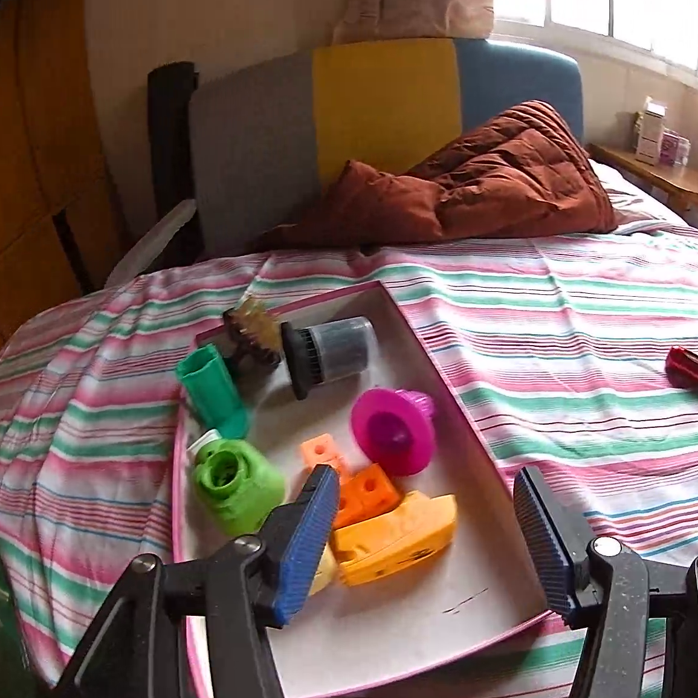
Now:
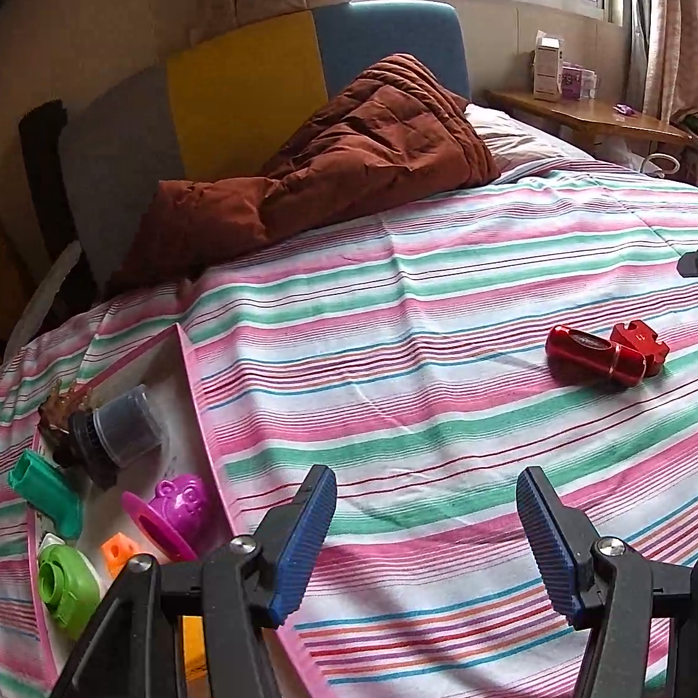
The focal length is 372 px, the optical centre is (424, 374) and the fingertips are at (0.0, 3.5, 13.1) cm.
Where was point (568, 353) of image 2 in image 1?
[680, 365]
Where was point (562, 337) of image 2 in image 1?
[678, 353]
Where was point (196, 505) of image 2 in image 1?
[431, 416]
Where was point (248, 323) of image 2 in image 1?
[440, 296]
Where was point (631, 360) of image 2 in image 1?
out of view
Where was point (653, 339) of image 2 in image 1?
out of view
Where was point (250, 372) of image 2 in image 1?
[452, 332]
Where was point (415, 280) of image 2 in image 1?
[569, 296]
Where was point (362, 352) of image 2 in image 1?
[538, 337]
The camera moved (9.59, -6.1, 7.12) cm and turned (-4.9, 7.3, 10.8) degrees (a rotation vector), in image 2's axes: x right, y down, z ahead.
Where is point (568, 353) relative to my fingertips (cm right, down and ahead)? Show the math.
Same point in image 1: (680, 365)
Lens distortion: too large to triangulate
Depth ~ 23.8 cm
Right of the camera ~ 9.7 cm
Down from the camera ~ -1.4 cm
From the fingertips = (right, down, depth) - fingertips = (9.7, -1.4, 23.8) - (0.0, 3.5, 13.1) = (9.7, -4.9, 10.7) cm
Between the fingers? no
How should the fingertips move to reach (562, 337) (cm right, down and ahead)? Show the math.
Same point in image 1: (678, 353)
Lens distortion: too large to triangulate
Depth ~ 23.9 cm
Right of the camera ~ 9.3 cm
Down from the camera ~ -2.5 cm
From the fingertips = (right, down, depth) - fingertips = (9.3, -2.5, 23.9) - (0.0, 3.5, 13.1) = (9.3, -6.0, 10.8) cm
Between the fingers? no
